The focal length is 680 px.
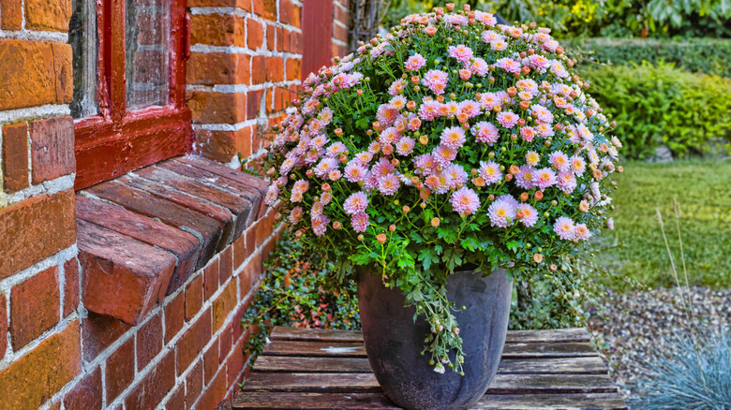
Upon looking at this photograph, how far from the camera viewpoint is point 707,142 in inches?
403

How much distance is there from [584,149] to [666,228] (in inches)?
218

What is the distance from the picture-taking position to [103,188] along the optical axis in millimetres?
1333

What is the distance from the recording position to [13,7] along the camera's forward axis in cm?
85

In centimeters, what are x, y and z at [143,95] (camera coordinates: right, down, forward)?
(-52, -26, 161)

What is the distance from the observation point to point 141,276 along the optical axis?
1070 mm

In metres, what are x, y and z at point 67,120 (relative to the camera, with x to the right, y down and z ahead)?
(-0.44, -0.12, 1.00)

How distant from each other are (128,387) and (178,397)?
32 centimetres

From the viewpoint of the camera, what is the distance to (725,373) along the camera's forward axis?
10.2 feet

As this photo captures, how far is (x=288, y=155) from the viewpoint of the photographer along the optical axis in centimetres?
152

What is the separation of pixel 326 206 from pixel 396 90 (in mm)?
283

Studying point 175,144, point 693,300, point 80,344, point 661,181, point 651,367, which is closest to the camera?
point 80,344

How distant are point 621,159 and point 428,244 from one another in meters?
9.42

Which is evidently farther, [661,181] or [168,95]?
[661,181]

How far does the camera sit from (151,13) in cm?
163

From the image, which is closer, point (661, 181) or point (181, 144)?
point (181, 144)

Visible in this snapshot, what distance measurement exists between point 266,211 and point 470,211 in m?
1.10

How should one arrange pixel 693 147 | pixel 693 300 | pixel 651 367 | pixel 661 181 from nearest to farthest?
pixel 651 367, pixel 693 300, pixel 661 181, pixel 693 147

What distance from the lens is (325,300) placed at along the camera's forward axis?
2658mm

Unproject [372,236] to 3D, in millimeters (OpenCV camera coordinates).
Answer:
(14, 62, 1354)

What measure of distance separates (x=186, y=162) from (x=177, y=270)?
0.59 m

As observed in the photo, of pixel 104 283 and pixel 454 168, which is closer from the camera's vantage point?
pixel 104 283

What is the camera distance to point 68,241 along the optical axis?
1.00m
